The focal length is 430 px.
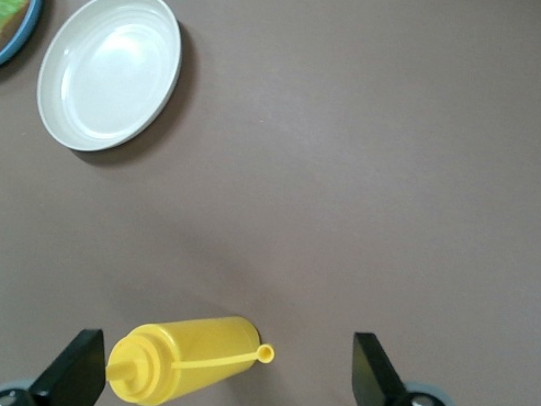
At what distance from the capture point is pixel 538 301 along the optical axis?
0.315 meters

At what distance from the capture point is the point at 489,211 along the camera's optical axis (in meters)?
0.337

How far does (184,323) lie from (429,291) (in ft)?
0.628

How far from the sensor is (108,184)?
46.9cm

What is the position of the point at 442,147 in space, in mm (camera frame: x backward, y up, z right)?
(-358, 47, 145)

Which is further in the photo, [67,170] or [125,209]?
[67,170]

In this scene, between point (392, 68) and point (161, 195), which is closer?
point (392, 68)

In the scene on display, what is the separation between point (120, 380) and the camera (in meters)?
0.244

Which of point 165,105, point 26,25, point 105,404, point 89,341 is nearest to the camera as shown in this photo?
point 89,341

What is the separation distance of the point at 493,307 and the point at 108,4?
51.3cm

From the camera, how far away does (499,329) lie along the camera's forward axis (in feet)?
1.049

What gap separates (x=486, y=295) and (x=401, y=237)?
0.248 ft

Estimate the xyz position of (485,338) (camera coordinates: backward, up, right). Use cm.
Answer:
(-32.2, -10.1, 16.1)

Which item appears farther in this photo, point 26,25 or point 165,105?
point 26,25

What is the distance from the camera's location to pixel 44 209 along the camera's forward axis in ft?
1.619

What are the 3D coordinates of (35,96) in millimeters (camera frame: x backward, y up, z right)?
(-538, 139, -306)

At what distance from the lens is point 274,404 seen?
0.364m

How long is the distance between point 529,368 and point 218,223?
0.276m

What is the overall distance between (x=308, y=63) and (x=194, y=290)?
24.8cm

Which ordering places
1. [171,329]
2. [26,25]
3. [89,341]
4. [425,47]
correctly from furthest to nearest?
1. [26,25]
2. [425,47]
3. [171,329]
4. [89,341]

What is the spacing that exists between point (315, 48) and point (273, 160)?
0.394ft

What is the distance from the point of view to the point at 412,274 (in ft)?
1.140

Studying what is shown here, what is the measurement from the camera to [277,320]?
1.236ft
